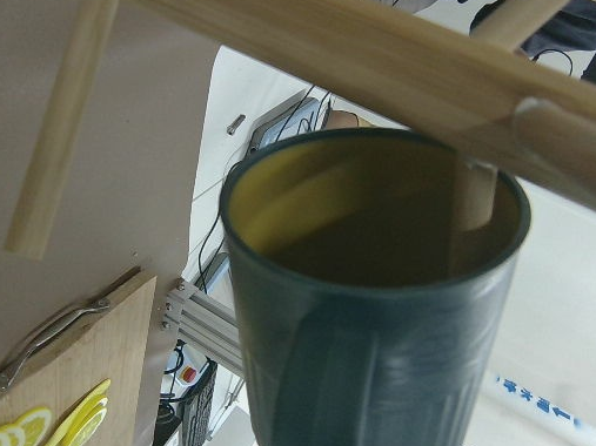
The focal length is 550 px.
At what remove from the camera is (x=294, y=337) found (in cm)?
11.9

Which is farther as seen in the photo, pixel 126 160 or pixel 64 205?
pixel 126 160

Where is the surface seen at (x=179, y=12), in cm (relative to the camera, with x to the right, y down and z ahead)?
(-3.1, -5.5, 14.0)

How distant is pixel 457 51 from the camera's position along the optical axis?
0.118 m

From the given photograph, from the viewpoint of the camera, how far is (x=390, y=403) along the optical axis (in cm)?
12.8

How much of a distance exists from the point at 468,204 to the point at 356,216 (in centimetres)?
4.4

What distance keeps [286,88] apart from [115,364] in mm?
585

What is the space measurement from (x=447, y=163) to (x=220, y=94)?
0.632 meters

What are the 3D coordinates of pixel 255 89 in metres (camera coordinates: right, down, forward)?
(-0.066, -0.208, 0.844)

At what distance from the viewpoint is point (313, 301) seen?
114mm

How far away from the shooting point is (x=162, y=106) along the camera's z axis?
44.1 centimetres

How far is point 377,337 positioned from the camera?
11.6cm

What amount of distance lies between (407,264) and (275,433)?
0.077m

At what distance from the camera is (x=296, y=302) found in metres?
0.116

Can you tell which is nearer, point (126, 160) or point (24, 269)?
point (24, 269)

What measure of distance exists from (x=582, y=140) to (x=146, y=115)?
14.67 inches

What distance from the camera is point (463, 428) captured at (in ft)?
0.503

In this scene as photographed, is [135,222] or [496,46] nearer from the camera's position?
[496,46]

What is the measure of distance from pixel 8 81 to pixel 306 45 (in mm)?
231

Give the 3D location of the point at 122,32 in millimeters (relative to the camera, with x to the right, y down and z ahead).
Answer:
(-117, -127, 356)

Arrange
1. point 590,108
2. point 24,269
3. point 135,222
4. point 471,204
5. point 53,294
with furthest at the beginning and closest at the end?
point 135,222 → point 53,294 → point 24,269 → point 471,204 → point 590,108

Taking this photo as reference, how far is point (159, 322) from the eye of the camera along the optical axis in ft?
2.077

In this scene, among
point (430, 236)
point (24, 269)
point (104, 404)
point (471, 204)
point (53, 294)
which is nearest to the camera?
point (471, 204)
